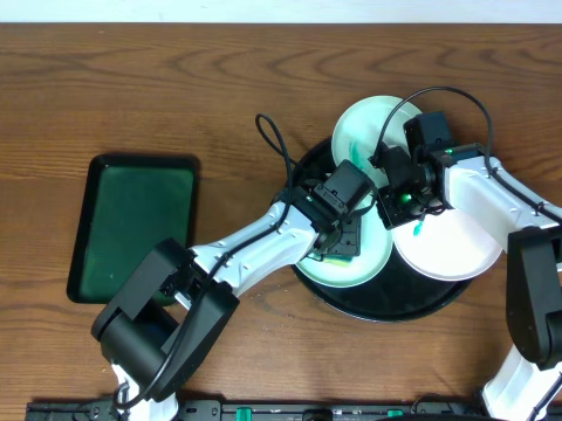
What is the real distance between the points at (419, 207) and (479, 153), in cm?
15.4
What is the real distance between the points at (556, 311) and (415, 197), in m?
0.33
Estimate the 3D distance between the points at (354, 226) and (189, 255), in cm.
37.6
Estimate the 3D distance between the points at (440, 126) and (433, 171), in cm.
9.6
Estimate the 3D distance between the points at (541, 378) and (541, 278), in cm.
13.5
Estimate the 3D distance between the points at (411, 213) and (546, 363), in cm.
35.9
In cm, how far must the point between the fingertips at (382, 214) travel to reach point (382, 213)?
0.9
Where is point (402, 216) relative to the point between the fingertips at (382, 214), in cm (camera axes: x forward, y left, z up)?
-10.4, -1.2, -0.3
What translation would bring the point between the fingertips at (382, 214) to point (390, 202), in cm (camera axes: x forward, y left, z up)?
-10.4, 0.7, 1.9
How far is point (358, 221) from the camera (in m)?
0.80
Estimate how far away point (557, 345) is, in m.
0.48
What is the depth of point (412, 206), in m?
0.81
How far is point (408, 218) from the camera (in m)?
0.84
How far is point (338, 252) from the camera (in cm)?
80.3
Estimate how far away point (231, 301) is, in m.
0.46
